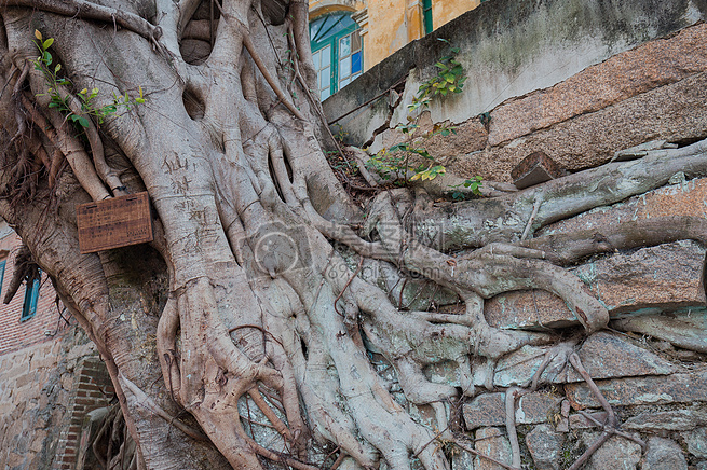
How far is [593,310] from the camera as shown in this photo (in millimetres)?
2656

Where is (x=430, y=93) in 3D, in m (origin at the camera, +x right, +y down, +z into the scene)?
(0.56, -1.04, 4.19)

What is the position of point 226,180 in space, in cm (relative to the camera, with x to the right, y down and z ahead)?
(-79, -33, 350)

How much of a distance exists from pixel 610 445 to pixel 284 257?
1990 mm

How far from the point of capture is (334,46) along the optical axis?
8.72m

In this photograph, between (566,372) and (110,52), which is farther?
(110,52)

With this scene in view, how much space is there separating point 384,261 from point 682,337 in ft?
5.26

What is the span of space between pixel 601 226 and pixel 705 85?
37.3 inches

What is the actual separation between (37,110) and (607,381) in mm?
3506

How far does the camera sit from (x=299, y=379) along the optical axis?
10.2 ft

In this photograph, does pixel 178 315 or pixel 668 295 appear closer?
pixel 668 295

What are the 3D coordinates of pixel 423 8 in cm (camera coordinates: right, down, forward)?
(94, -306, 777)

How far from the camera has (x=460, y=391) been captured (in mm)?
2967

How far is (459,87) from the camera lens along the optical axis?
4012mm

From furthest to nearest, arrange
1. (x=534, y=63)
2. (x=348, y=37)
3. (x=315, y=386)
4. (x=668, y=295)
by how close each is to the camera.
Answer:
(x=348, y=37)
(x=534, y=63)
(x=315, y=386)
(x=668, y=295)

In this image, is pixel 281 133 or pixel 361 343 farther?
pixel 281 133

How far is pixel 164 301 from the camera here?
350cm

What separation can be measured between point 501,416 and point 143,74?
2861 millimetres

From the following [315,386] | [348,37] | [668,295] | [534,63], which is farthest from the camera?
[348,37]

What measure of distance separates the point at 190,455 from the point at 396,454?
117 centimetres

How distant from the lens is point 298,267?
342 centimetres

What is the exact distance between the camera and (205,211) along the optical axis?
10.6ft

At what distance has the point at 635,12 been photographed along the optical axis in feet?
10.9
